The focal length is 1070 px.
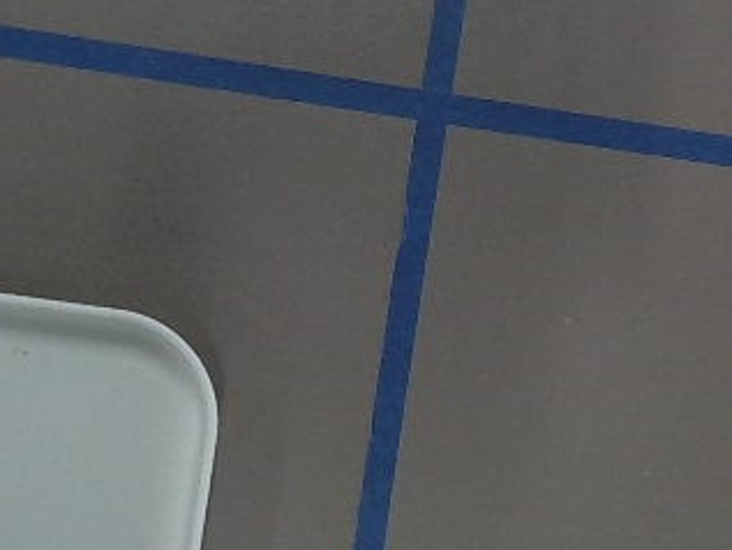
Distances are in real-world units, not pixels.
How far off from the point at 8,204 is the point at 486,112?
0.518ft

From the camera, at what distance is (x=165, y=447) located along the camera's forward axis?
13.33 inches

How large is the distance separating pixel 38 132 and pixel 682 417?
0.754 ft

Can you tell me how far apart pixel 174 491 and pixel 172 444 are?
1.5 cm

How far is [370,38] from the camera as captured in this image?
35.1cm

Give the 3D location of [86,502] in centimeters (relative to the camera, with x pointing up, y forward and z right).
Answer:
(-7.3, 33.6, -8.9)

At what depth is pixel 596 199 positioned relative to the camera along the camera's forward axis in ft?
1.162

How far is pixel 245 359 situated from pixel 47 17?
0.419 ft

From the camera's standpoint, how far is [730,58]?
1.178 ft

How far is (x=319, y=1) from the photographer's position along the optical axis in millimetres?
350

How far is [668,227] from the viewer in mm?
356

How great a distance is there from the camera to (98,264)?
34.2 cm

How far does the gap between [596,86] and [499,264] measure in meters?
0.067

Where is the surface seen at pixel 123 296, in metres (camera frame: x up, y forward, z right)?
(-0.007, 0.342, -0.078)

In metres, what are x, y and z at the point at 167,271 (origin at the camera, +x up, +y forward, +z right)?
(0.001, 0.343, -0.064)

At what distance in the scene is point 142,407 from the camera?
33.9cm

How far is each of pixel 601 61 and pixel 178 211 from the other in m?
0.147

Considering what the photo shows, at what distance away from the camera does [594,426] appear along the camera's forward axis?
351 mm
